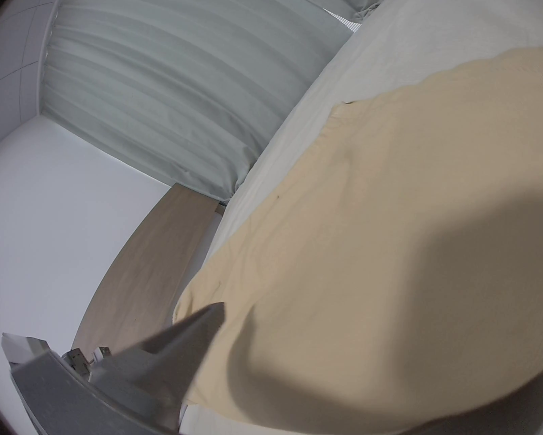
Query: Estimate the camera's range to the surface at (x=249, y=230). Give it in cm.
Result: 22.7 centimeters.
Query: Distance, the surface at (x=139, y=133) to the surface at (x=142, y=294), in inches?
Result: 42.5 inches.
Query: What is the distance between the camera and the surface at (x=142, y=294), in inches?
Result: 29.2 inches.
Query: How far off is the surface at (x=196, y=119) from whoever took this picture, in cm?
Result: 98.3 centimeters.
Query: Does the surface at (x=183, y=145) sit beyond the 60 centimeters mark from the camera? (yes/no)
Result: Yes.
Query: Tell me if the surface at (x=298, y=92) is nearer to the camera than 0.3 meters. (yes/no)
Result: No.
